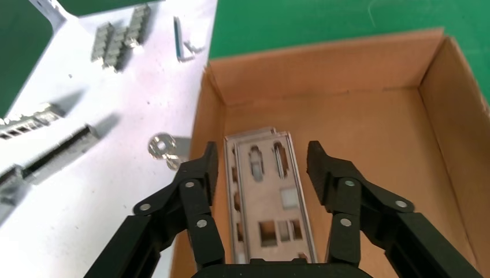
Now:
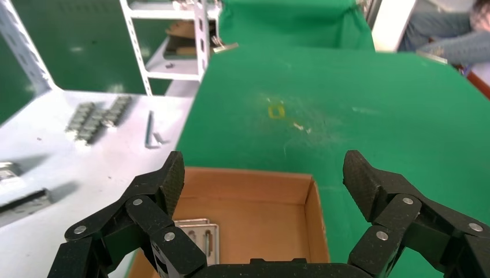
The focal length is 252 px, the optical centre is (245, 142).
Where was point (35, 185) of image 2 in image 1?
[79, 123]
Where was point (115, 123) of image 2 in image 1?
[139, 41]
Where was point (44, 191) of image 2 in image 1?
[88, 128]
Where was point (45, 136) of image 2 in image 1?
[75, 71]
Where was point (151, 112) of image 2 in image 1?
[175, 19]
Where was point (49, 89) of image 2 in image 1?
[64, 20]
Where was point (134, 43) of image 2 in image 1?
out of view
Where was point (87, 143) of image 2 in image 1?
[116, 70]
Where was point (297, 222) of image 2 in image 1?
[411, 114]
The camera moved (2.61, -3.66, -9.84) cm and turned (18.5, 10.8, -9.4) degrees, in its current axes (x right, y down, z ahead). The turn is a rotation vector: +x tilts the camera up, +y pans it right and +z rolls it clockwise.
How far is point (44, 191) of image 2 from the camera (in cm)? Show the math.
In image 1: (88, 128)
Lens distortion: small
With the camera's turn undone = (88, 128) rotated by (-18.5, -10.8, 9.4) degrees = (6, 180)
Parallax in x = 6 − 44 = -38 px
Pixels from centre = 6 − 245 = -239 px
Depth = (focal length × move right − pixels from centre × move ahead) / parallax = (252 × 2.61 − (-239) × (-9.84)) / (-38) = (657.72 − 2351.76) / (-38) = -1694.04 / (-38) = 44.6 cm
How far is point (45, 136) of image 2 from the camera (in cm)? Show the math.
In image 1: (75, 71)
Lens distortion: small
With the camera's turn undone = (75, 71) rotated by (-18.5, -10.8, 9.4) degrees = (18, 117)
Parallax in x = 18 − 45 = -27 px
Pixels from centre = 18 − 245 = -227 px
Depth = (focal length × move right − pixels from centre × move ahead) / parallax = (252 × 2.61 − (-227) × (-9.84)) / (-27) = (657.72 − 2233.68) / (-27) = -1575.96 / (-27) = 58.4 cm
